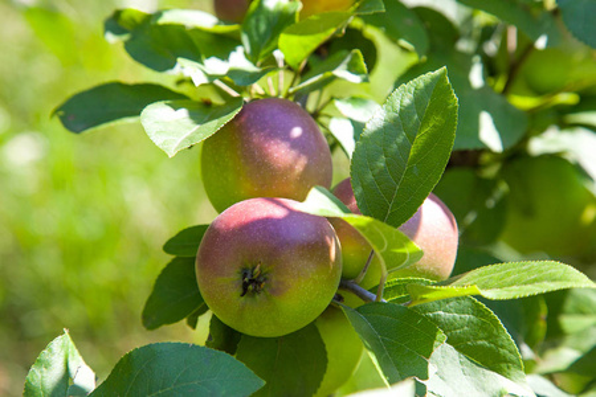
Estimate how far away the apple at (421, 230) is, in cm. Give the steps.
Endpoints: (330, 220), (456, 220)
Actual size ~ 6.0 cm
Apparent size = 456 - 330 = 126 px
Focal length ~ 2260 px
Depth = focal length * actual size / apparent size = 2260 * 6.0 / 126 = 107.6 cm
